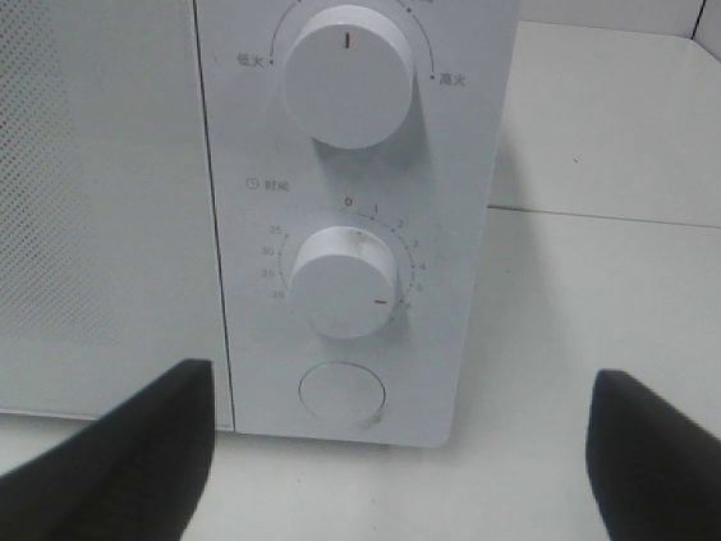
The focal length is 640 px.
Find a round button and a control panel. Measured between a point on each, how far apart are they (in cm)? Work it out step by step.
Round button: pixel (341, 393), depth ≈ 26.4 cm
Control panel: pixel (372, 189), depth ≈ 21.4 cm
Difference in the image plane ≈ 8.1 cm
Depth difference = 26.4 - 21.4 = 5.0 cm
Distance = sqrt(difference in the image plane^2 + depth difference^2) = sqrt(8.1^2 + 5.0^2) = 9.5 cm
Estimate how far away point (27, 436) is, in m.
0.29
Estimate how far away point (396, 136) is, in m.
0.20
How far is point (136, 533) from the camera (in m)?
0.08
